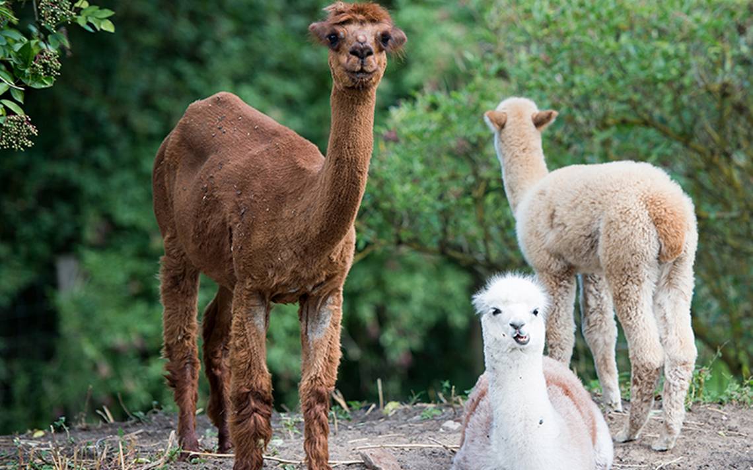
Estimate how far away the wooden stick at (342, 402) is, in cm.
1467.6
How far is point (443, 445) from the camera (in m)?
11.461
